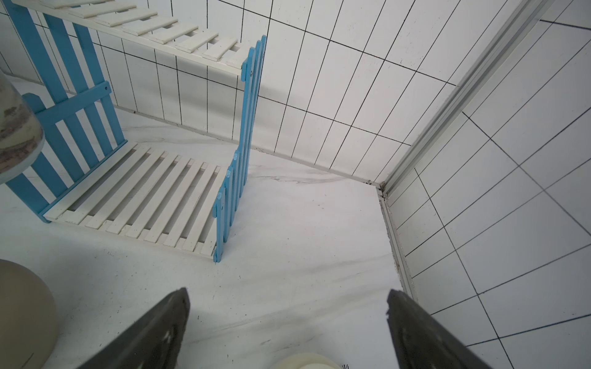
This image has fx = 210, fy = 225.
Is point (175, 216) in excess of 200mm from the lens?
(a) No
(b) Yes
b
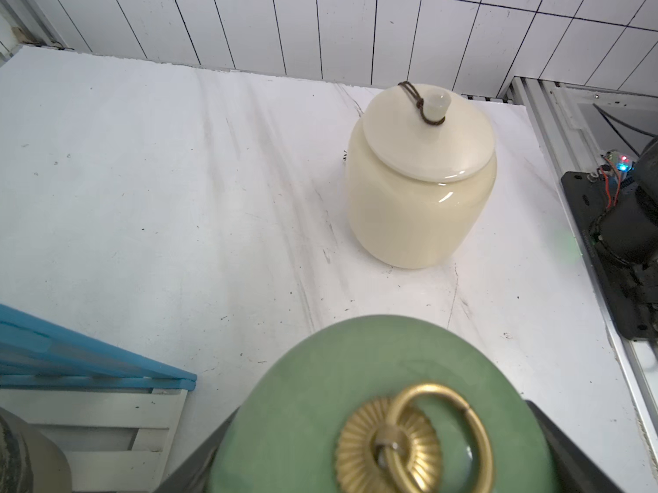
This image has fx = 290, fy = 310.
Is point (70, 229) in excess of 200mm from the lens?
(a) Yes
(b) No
a
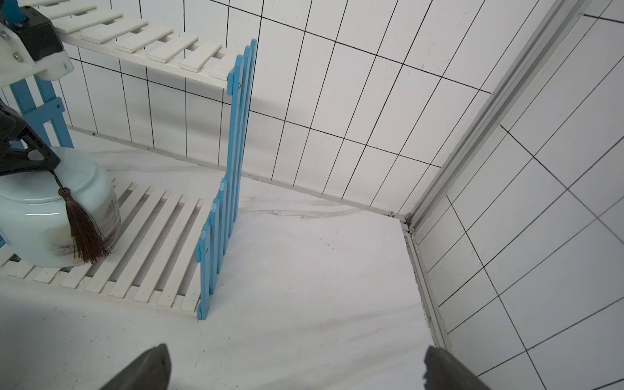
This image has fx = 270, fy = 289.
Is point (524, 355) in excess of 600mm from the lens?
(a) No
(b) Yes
a
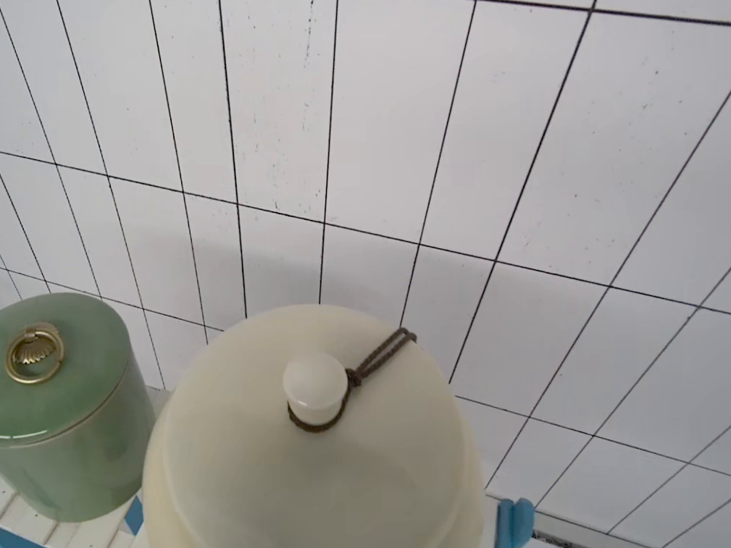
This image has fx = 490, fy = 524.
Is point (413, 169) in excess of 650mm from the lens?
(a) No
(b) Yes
a
